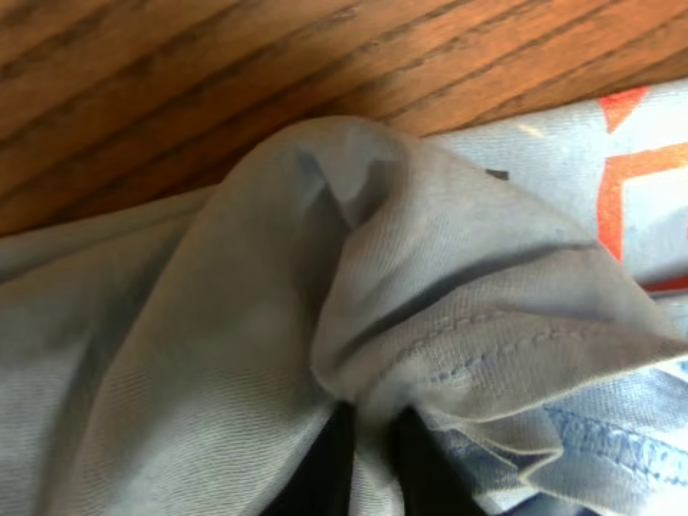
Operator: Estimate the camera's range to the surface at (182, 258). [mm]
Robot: Roughly 87 mm.
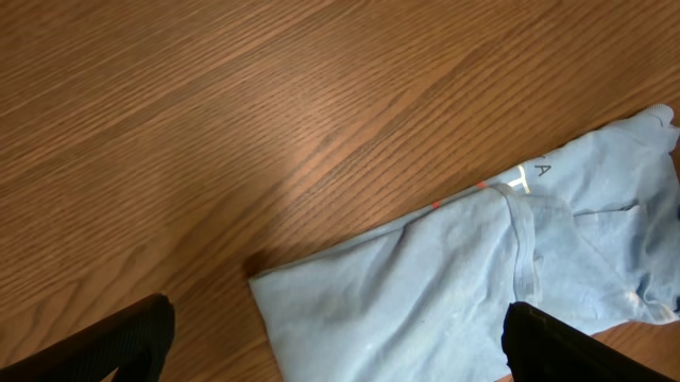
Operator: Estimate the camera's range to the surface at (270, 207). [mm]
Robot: Roughly 294 mm.
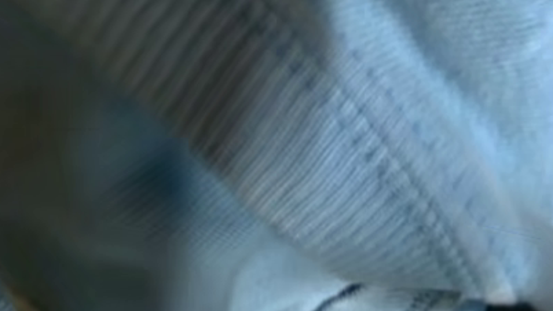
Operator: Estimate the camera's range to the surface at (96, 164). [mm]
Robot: Roughly 68 mm.
